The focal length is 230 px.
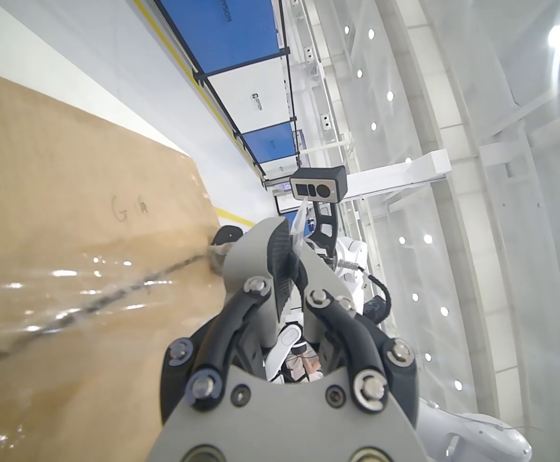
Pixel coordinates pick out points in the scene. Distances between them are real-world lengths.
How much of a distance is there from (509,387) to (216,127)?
6.758 m

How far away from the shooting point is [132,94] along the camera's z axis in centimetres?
153.3

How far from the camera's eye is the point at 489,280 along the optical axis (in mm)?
3882

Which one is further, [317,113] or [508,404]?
[317,113]

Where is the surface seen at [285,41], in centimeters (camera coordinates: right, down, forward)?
(5.5, -206.4, 241.6)

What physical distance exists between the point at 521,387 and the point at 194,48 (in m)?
7.328

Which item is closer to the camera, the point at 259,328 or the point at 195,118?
the point at 259,328

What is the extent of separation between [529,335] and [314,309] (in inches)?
226.35

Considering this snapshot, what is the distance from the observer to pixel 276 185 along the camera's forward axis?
20.065 feet

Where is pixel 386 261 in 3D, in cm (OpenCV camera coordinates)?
(309.4, 88.7, 641.3)

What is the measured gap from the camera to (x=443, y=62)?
411.8cm

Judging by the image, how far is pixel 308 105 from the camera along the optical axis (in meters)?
5.699

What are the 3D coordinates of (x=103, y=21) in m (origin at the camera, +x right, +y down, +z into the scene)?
(-1.097, -1.294, 1.320)

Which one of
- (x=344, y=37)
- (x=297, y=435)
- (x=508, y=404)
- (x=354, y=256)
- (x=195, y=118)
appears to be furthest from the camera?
(x=344, y=37)

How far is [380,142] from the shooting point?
5851 millimetres

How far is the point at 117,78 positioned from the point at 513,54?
493.1 cm

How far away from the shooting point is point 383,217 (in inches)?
257.24

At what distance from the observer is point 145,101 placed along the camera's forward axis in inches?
65.47

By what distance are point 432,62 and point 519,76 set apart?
69.89 inches

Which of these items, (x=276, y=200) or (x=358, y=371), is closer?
(x=358, y=371)

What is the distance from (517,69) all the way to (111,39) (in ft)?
16.064

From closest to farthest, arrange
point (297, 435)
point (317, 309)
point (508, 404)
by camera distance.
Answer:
point (297, 435)
point (317, 309)
point (508, 404)

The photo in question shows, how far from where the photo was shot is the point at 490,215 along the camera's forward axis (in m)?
3.960
